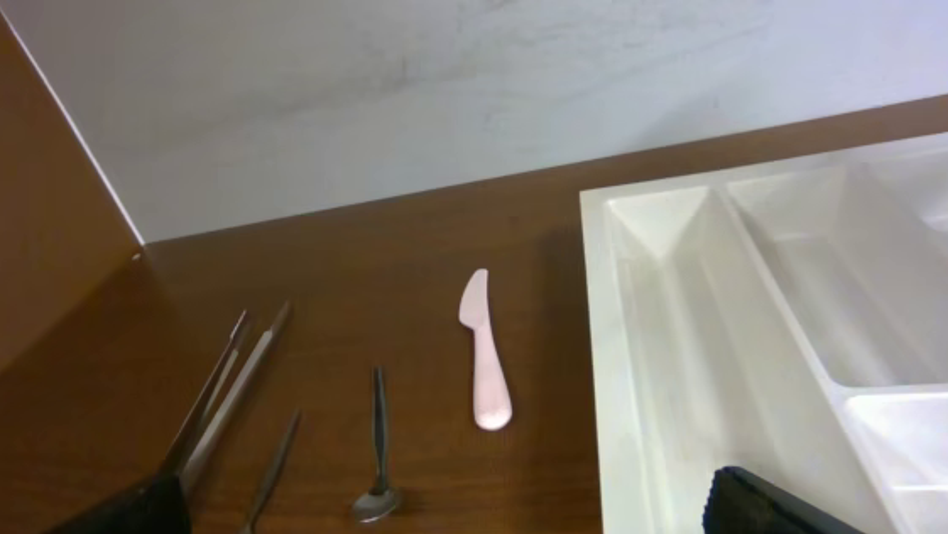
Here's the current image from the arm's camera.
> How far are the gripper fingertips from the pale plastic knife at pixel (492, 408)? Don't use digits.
Twenty-three centimetres.
